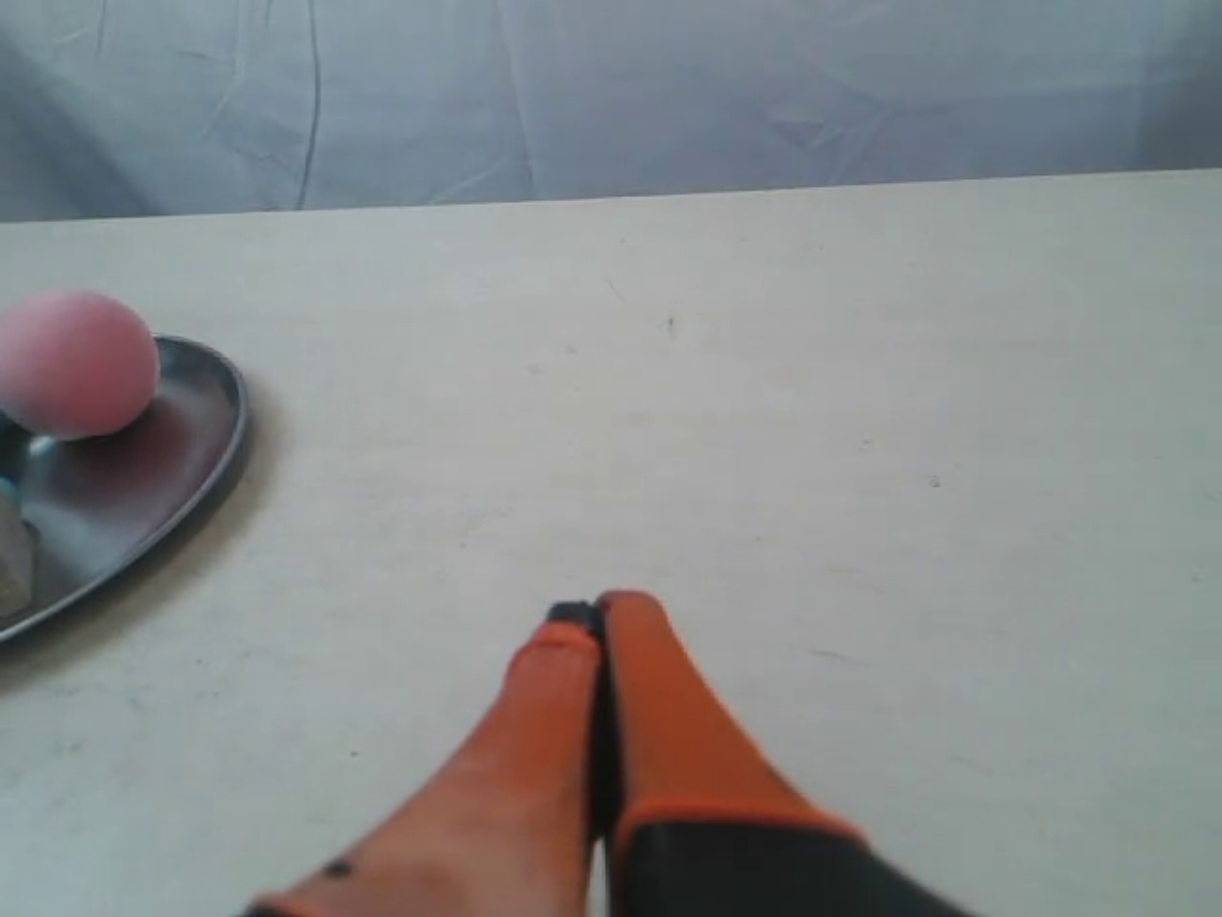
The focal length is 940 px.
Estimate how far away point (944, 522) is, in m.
0.367
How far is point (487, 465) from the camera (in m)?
0.429
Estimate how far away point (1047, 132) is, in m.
0.683
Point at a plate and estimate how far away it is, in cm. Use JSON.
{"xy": [104, 497], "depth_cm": 44.1}
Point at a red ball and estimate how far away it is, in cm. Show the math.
Position in the image: (79, 354)
Edge pixels: (80, 291), (80, 436)
Size in the image = 436 - 291 = 145 px
True size ~ 7.2 cm
Depth = focal length * true size / size in the image = 940 * 7.2 / 145 = 46.7 cm
